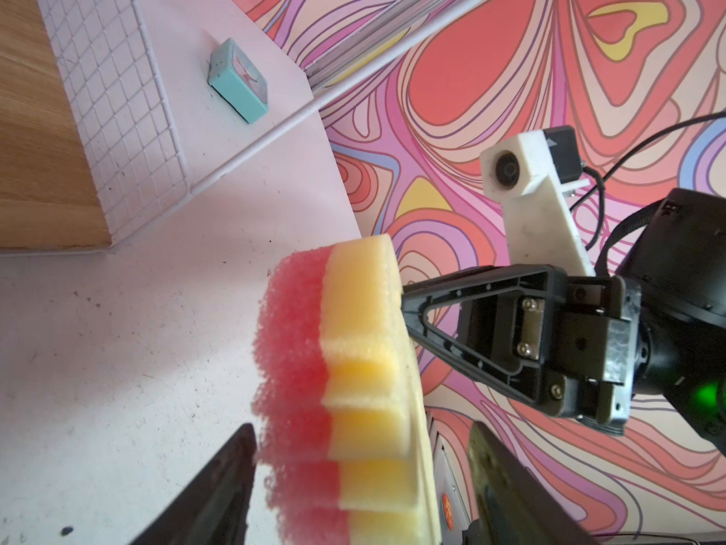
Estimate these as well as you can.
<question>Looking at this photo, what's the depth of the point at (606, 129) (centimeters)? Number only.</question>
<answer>50.8</answer>
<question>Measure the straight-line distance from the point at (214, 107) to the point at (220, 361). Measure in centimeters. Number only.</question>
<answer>24.8</answer>
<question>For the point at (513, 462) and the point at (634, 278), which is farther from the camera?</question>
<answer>point at (634, 278)</answer>
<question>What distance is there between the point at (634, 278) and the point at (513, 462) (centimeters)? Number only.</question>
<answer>17.8</answer>
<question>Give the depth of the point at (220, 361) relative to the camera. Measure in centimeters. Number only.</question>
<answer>23.1</answer>
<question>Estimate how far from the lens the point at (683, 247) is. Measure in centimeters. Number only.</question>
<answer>17.2</answer>
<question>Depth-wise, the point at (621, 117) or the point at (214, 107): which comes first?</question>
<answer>point at (214, 107)</answer>
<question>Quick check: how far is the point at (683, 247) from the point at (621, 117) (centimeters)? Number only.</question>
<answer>46.7</answer>
